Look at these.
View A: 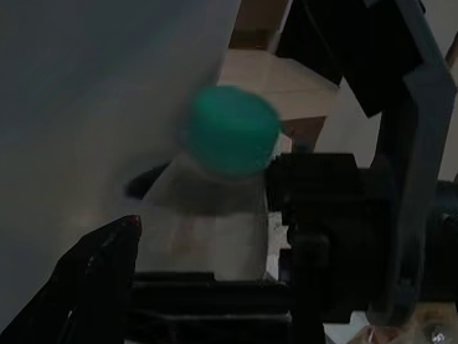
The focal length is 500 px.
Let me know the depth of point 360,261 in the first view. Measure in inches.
The estimated depth of point 360,261 in the first view from the camera is 6 inches.

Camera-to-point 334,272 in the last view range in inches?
The depth at point 334,272 in the last view is 6 inches.

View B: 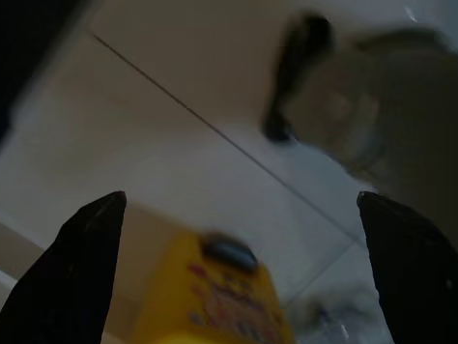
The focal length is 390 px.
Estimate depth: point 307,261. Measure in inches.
The z-distance from the camera to point 307,261 is 28 inches.

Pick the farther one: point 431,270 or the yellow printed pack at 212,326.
When point 431,270 and the yellow printed pack at 212,326 are compared by camera distance, the farther is the yellow printed pack at 212,326.

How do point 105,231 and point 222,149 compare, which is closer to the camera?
Of point 105,231 and point 222,149, the camera is closer to point 105,231.

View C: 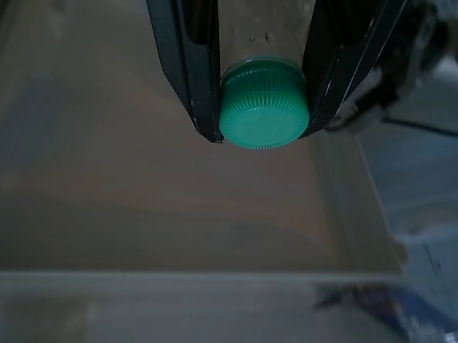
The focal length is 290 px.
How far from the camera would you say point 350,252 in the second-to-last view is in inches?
Point 350,252 in the second-to-last view has a depth from the camera of 28 inches.

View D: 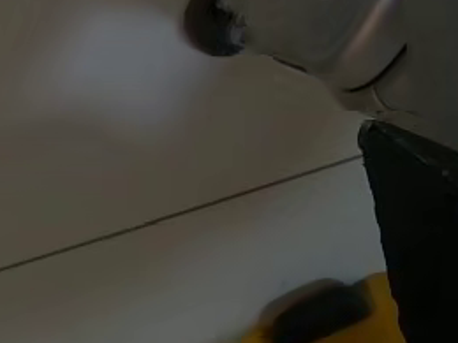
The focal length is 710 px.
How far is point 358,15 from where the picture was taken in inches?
The range from the camera to point 358,15 is 10 inches.

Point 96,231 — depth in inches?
Looking through the camera, point 96,231 is about 27 inches away.

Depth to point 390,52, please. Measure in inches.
The z-distance from the camera to point 390,52 is 10 inches.

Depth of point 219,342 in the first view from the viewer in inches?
Along the camera's viewing axis, point 219,342 in the first view is 6 inches out.

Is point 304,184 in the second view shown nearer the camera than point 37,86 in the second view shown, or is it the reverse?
Measured from the camera, the closer of point 304,184 in the second view shown and point 37,86 in the second view shown is point 37,86 in the second view shown.

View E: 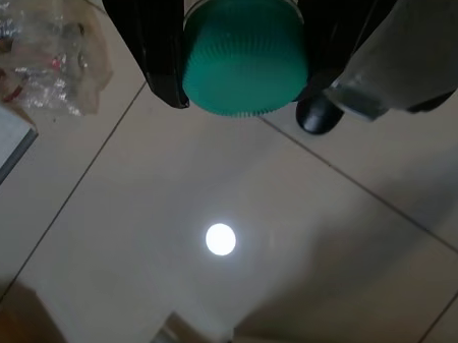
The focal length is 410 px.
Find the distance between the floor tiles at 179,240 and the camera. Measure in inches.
From where the picture was taken, the floor tiles at 179,240 are about 25 inches away.

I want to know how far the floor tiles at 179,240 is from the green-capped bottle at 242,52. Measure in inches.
A string stretched from the floor tiles at 179,240 to the green-capped bottle at 242,52 would measure 23 inches.

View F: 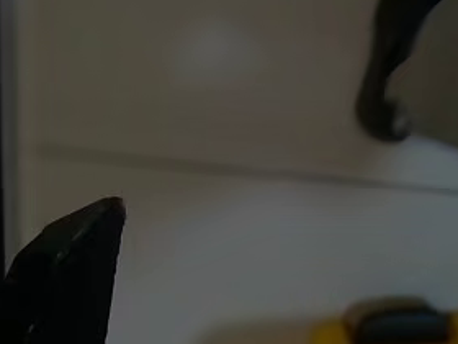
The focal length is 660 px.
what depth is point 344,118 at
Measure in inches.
The depth at point 344,118 is 24 inches.

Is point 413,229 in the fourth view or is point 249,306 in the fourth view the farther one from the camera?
Of point 413,229 in the fourth view and point 249,306 in the fourth view, the camera is farther from point 249,306 in the fourth view.

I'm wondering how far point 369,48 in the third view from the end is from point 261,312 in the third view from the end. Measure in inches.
The distance separating point 261,312 in the third view from the end and point 369,48 in the third view from the end is roughly 22 inches.

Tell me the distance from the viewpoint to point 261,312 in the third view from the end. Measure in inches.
Point 261,312 in the third view from the end lies at roughly 30 inches from the camera.

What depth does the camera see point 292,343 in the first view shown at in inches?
Point 292,343 in the first view shown lies at roughly 6 inches from the camera.

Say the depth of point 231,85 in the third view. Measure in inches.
The estimated depth of point 231,85 in the third view from the camera is 3 inches.

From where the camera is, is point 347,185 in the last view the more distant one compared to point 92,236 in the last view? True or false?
True

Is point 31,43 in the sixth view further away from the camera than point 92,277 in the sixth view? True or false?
True

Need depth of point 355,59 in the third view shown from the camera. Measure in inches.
The photo places point 355,59 in the third view shown at a depth of 3 inches.

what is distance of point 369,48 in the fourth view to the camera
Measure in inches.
The estimated depth of point 369,48 in the fourth view from the camera is 10 inches.

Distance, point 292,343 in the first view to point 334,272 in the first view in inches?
The distance from point 292,343 in the first view to point 334,272 in the first view is 1 inch.

